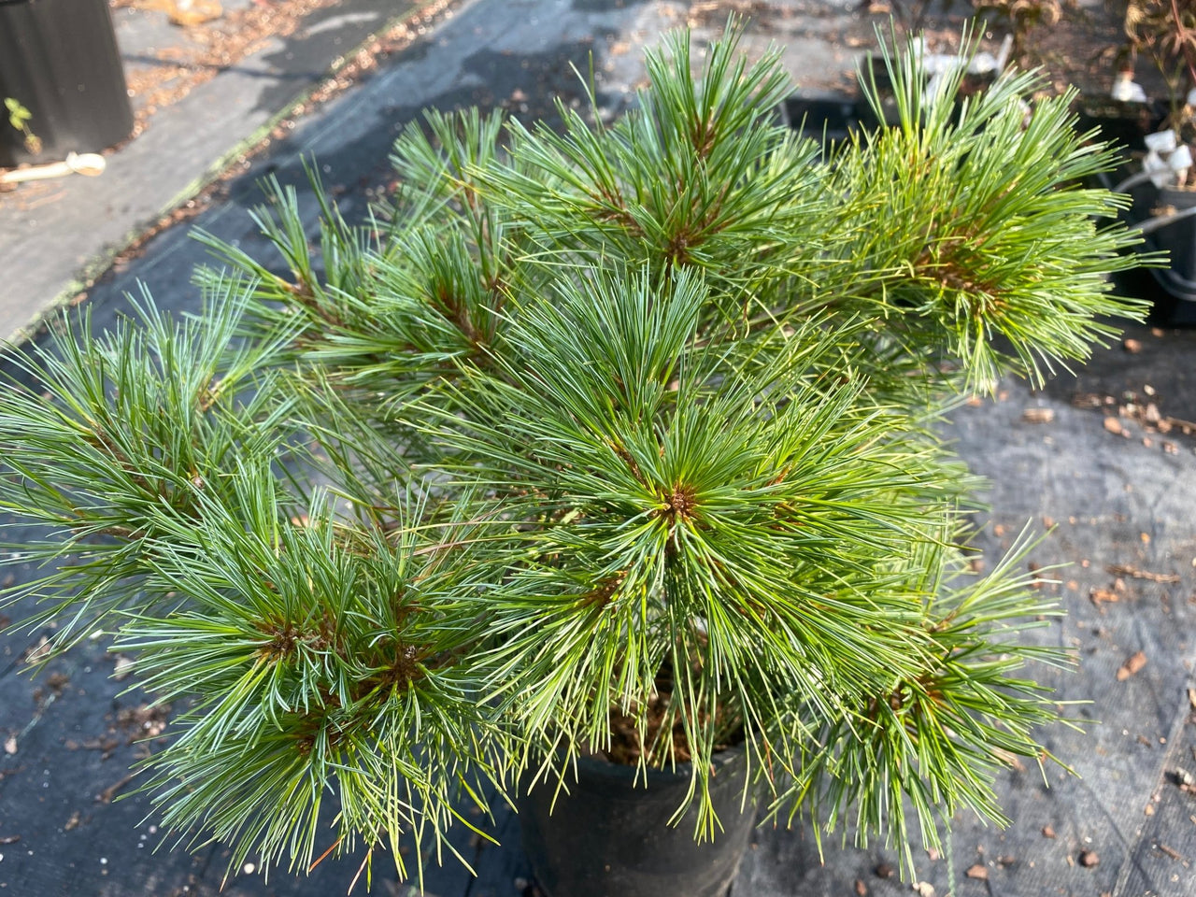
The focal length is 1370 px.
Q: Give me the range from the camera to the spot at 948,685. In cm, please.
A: 65.6
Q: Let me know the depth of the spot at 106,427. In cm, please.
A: 64.2
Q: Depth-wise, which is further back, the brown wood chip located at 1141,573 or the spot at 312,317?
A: brown wood chip located at 1141,573
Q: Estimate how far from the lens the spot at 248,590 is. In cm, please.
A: 58.3
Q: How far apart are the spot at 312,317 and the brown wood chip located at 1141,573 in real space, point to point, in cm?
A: 68.3
